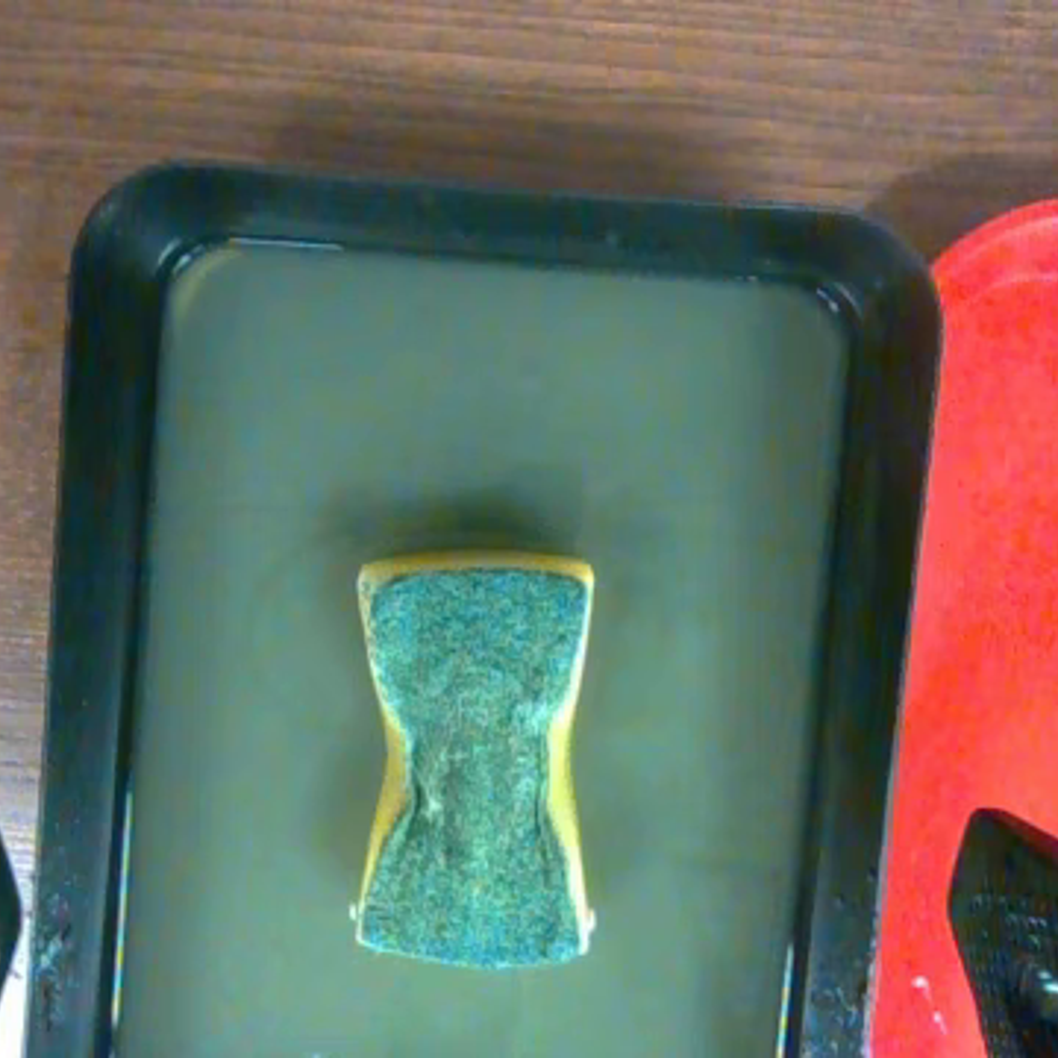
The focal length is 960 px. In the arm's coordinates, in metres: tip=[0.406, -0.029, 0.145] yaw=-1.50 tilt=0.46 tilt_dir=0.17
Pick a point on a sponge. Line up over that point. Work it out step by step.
Sponge: at (477, 615)
Spot straight below the gripper: (512, 679)
Gap right in the picture ≈ -0.008 m
Gap up in the picture ≈ 0.014 m
Picture right, in the arm's axes = (cos(yaw), sin(yaw)) = (cos(-1.50), sin(-1.50)) = (0.071, -0.997)
Picture up, in the arm's axes = (-sin(yaw), cos(yaw)) = (0.997, 0.071)
Move = gap right × picture right + gap up × picture up = -0.008 × (0.071, -0.997) + 0.014 × (0.997, 0.071) = (0.013, 0.009) m
New position = tip + move = (0.406, -0.029) + (0.013, 0.009) = (0.419, -0.020) m
Distance to move = √(0.013² + 0.009²) = 0.016 m
Lined up before moving (within 0.02 m)? 0.016 < 0.02, so yes
